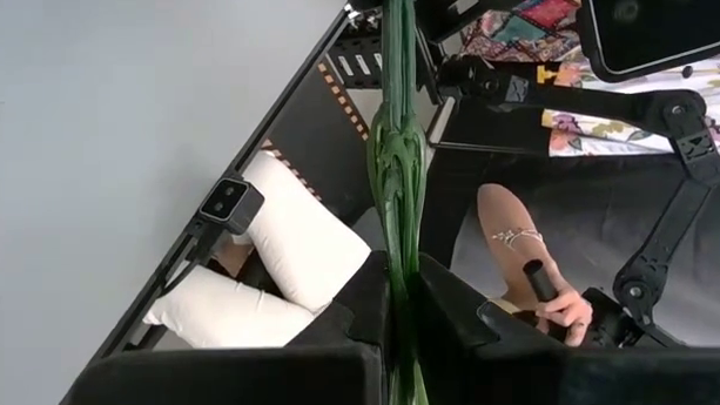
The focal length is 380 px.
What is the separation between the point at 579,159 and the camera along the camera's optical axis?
193.9 cm

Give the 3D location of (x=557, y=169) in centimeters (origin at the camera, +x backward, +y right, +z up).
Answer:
(-196.9, 103.3, 17.2)

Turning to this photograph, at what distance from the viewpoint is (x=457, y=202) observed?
218.3 cm

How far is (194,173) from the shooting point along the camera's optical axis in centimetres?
37.7

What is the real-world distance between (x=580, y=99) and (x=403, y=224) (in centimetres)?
62.1

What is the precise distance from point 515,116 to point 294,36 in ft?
7.129

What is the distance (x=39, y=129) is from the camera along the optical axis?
0.276m

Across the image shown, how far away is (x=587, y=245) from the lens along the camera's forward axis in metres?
1.668

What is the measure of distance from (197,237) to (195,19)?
0.205 metres

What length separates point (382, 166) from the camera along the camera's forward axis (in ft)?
0.318

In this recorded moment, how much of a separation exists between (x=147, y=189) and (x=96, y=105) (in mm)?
80

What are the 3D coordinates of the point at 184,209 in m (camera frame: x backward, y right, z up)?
(-0.375, -0.172, -0.007)

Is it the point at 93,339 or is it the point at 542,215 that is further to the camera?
the point at 542,215

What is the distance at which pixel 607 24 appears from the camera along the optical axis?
0.148 m

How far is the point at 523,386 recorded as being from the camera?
0.134 feet

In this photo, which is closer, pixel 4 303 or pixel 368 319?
pixel 368 319

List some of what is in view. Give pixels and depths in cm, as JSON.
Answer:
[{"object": "bundled green stem", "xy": [399, 242], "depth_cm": 9.5}]

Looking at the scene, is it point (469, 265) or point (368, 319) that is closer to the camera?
point (368, 319)
